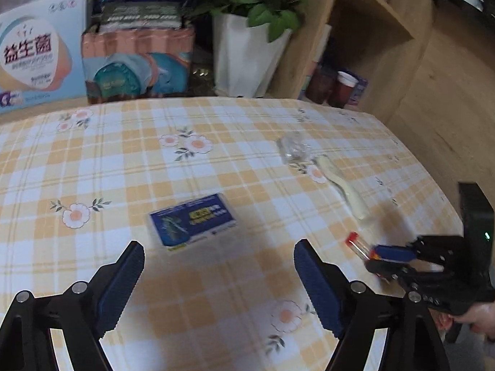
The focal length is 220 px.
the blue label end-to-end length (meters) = 0.064
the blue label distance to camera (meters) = 0.176
